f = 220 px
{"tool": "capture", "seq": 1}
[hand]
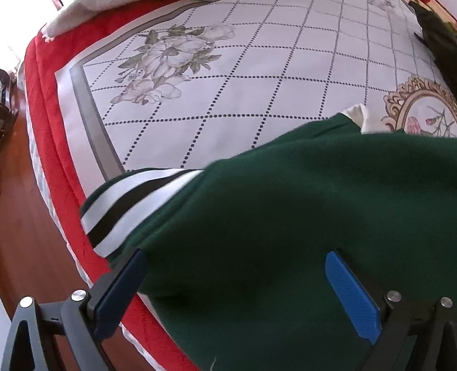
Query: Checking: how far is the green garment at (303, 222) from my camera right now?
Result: 14.4 cm
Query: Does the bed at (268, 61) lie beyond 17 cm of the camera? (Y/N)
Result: Y
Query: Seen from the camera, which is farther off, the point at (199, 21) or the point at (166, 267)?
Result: The point at (199, 21)
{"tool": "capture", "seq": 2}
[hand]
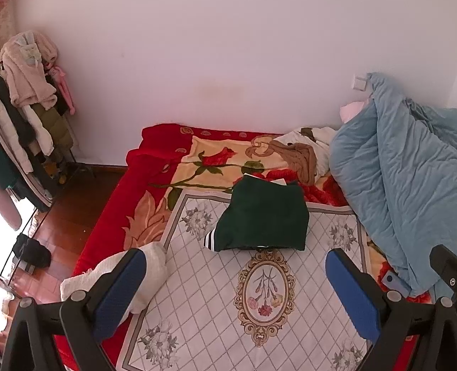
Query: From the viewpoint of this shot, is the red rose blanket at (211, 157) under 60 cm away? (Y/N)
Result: N
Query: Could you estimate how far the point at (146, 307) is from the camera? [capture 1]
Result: 16.9 cm
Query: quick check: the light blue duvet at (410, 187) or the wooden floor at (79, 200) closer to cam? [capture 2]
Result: The light blue duvet
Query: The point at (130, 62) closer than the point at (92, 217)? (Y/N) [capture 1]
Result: N
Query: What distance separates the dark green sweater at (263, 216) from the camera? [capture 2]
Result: 67.8 cm
